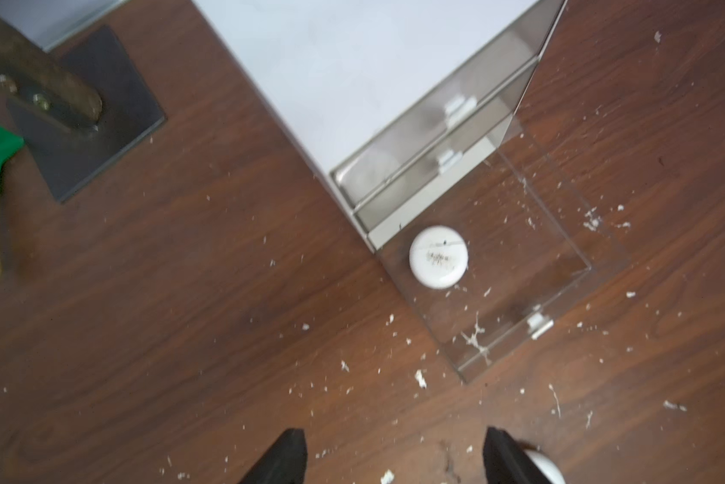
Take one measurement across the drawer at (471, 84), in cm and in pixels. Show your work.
Actual size ≈ 14.7 cm
Edge pixels: (342, 192), (557, 14)
Size in the image = √((557 - 342)² + (192 - 14)²) = 279 px
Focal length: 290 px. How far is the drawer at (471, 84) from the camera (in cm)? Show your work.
Depth = focal length · actual size / size in the image = 290 · 14.7 / 279 = 15.3 cm
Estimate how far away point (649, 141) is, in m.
0.272
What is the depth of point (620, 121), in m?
0.276
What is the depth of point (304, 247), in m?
0.280
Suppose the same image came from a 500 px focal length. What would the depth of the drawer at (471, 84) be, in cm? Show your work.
Depth = focal length · actual size / size in the image = 500 · 14.7 / 279 = 26.3 cm
